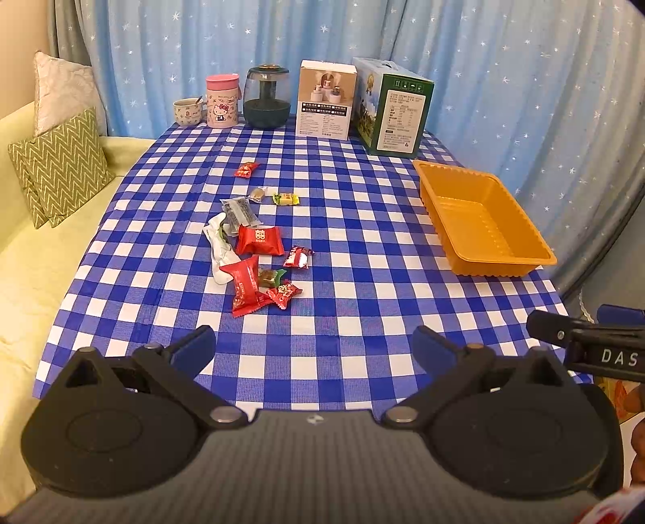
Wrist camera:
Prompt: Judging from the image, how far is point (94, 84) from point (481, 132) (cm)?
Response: 161.9

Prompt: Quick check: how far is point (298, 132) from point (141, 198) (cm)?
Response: 41.1

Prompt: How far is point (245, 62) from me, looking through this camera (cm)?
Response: 85.5

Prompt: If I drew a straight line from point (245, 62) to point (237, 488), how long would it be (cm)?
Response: 109.3

